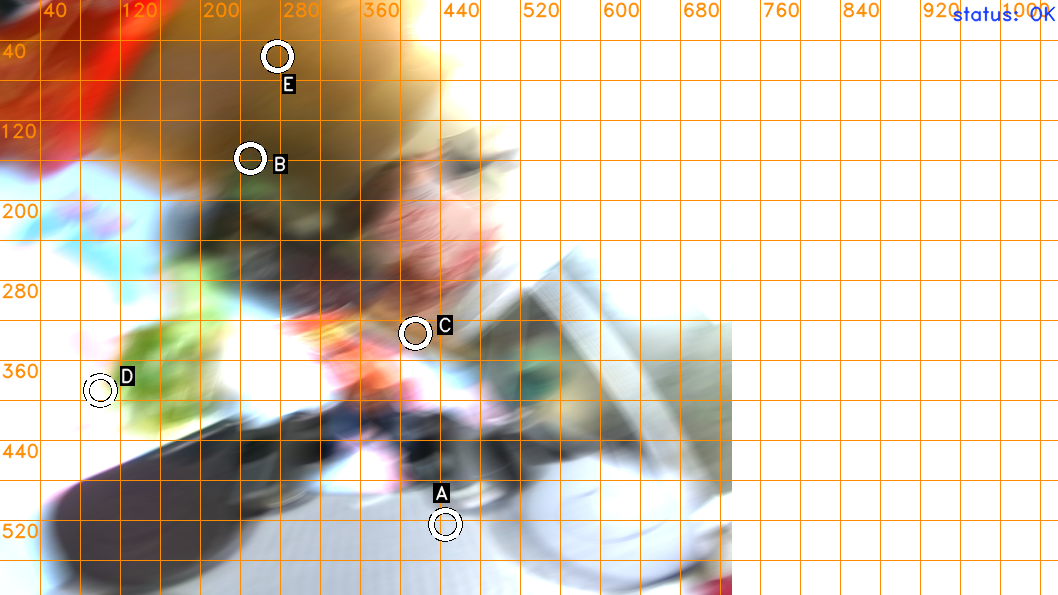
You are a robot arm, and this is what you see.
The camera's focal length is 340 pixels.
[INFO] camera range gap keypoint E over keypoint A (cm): 24
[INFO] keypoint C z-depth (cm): 55
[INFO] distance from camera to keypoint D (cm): 14
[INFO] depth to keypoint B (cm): 38
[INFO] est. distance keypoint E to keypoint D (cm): 38
